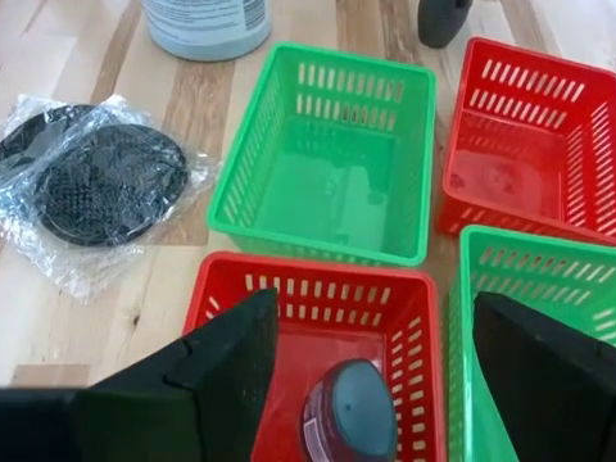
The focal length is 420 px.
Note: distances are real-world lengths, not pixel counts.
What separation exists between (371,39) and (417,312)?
28.3 cm

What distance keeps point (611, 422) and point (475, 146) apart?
0.293 metres

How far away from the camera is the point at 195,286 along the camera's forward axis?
19.6 cm

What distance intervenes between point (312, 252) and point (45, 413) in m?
0.177

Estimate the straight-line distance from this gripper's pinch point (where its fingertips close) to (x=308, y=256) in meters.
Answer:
0.109

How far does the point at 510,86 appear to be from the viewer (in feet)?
1.030

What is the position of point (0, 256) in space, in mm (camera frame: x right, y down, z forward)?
(-185, 15, 262)

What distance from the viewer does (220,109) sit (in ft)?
1.086

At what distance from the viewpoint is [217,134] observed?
31.8 centimetres

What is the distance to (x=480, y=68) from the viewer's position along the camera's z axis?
1.016 feet

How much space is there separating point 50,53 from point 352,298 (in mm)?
326

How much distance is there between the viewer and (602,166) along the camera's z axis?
268 mm

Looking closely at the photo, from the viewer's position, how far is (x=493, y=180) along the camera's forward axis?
304 mm

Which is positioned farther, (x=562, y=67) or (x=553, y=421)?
(x=562, y=67)

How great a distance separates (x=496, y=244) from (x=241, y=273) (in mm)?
135

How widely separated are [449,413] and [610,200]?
172mm

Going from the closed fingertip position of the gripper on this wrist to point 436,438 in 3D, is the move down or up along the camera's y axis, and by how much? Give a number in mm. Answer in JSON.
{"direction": "down", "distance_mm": 66}

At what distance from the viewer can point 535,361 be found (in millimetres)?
74

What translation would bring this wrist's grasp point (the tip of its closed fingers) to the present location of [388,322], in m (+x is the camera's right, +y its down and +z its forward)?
(0.027, 0.033, 0.123)

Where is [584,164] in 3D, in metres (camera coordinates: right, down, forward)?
(0.201, -0.048, 0.288)

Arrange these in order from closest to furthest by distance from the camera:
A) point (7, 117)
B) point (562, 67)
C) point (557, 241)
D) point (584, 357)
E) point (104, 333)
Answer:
point (584, 357)
point (557, 241)
point (104, 333)
point (562, 67)
point (7, 117)

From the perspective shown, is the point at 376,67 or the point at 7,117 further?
the point at 7,117

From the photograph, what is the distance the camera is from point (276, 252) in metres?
0.221

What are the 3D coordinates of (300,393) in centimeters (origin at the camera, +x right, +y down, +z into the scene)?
(-0.4, 8.7, 22.4)

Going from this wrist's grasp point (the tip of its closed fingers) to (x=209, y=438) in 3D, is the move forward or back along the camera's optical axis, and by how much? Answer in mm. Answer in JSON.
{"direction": "back", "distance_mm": 42}

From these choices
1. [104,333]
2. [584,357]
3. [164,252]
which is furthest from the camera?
[164,252]
